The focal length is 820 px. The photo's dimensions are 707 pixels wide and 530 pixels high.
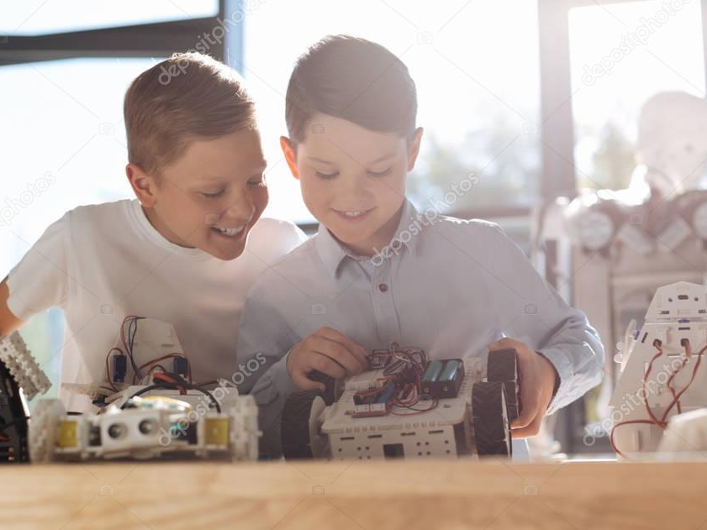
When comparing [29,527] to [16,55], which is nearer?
[29,527]

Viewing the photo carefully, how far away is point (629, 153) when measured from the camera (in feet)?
8.39

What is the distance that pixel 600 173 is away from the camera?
2.58 metres

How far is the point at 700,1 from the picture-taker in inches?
85.6

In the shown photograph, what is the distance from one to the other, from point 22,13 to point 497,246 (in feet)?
4.89

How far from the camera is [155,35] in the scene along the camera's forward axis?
1.71 meters

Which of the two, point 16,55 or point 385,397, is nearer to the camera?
point 385,397

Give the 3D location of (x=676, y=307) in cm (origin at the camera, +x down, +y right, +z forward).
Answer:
(5, 38, 96)

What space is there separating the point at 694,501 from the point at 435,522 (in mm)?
204

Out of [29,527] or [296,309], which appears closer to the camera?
[29,527]

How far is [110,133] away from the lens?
4.70ft

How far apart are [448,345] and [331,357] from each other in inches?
6.7

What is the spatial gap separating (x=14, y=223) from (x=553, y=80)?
1.52 meters

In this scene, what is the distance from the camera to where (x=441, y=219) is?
123 cm

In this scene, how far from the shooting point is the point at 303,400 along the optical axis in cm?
100

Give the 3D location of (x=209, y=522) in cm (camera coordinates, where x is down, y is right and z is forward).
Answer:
(23, -13, 73)

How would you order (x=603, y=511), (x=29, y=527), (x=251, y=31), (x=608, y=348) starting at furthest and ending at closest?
1. (x=608, y=348)
2. (x=251, y=31)
3. (x=29, y=527)
4. (x=603, y=511)

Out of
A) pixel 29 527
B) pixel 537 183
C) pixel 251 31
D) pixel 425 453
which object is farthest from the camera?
pixel 537 183

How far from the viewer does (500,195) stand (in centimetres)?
262

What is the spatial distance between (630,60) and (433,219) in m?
1.32

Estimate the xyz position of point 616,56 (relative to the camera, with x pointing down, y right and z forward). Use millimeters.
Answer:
(-500, 631, 1956)

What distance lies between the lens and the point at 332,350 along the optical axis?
3.59ft

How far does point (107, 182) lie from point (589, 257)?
1262mm
